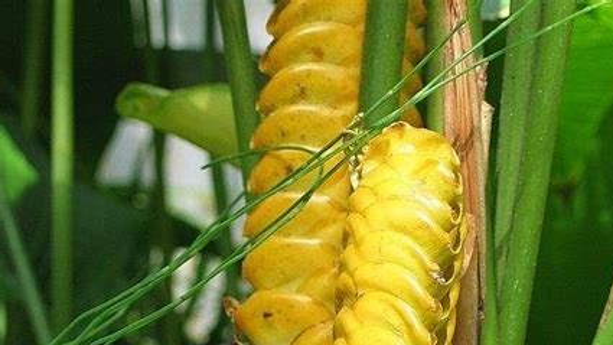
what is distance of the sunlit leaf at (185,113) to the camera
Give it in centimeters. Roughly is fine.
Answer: around 100 cm
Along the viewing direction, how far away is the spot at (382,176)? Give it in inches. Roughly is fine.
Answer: around 28 in
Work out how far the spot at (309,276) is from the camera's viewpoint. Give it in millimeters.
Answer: around 760 mm
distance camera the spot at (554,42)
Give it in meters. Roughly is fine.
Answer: around 0.78 m
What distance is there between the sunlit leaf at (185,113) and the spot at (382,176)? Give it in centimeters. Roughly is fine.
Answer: around 32 cm
